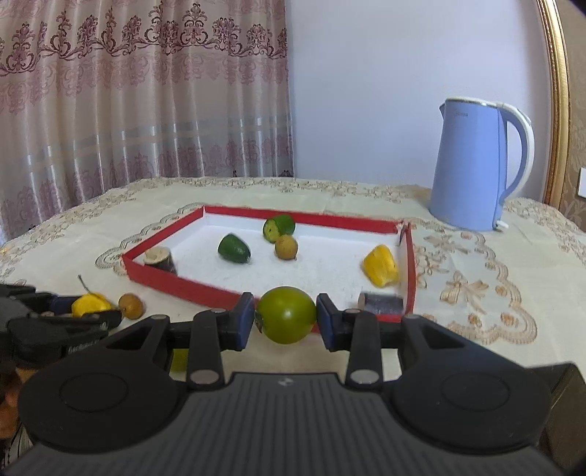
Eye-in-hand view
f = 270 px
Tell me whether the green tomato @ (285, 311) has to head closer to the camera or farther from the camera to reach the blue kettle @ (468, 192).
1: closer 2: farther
2
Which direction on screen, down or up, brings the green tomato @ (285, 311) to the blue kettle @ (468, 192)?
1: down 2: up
2
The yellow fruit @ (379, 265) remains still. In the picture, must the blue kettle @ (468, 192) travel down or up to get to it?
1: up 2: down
2
